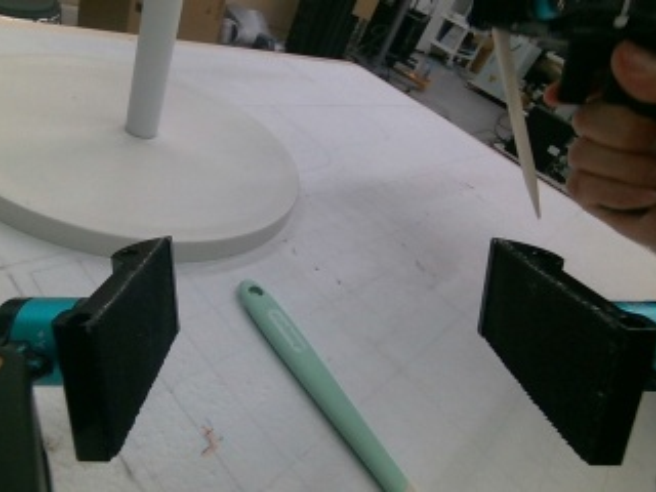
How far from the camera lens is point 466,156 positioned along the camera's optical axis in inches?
21.77

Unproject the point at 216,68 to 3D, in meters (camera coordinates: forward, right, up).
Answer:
(0.437, -0.113, 0.178)

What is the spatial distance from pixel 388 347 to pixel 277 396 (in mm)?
71

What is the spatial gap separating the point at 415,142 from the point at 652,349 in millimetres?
464

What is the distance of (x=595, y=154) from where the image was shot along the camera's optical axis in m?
0.26

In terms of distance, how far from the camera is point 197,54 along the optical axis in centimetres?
45.1

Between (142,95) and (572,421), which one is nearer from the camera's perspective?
(572,421)

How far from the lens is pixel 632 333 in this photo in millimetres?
69

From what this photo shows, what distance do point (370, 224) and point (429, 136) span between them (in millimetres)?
285

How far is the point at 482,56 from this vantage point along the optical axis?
14.132 feet

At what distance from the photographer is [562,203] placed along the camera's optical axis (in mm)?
559

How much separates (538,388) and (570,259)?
382 mm

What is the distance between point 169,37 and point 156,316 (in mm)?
193

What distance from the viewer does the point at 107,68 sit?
12.23 inches

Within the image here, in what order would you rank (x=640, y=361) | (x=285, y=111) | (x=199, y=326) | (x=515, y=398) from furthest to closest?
(x=285, y=111)
(x=515, y=398)
(x=199, y=326)
(x=640, y=361)

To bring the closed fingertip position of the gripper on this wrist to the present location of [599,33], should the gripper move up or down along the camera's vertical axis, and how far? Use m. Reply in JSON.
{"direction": "up", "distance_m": 0.107}

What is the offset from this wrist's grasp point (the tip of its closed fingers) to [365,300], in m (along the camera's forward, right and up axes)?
(0.132, 0.021, -0.022)

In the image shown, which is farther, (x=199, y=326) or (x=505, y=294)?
(x=199, y=326)

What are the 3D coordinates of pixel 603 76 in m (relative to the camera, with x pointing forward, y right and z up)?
(0.242, 0.141, 0.087)

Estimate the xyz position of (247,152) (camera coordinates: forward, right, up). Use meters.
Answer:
(0.299, -0.056, 0.063)

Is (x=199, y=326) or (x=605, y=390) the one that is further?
(x=199, y=326)

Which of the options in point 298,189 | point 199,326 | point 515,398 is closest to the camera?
point 199,326

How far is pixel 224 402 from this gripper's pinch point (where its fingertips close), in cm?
7.9

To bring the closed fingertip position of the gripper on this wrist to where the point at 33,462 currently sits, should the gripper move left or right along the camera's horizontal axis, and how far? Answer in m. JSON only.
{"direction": "left", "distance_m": 0.029}

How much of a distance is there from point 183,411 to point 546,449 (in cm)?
16.8

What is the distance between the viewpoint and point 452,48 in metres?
4.35

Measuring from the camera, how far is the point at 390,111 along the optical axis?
0.57 meters
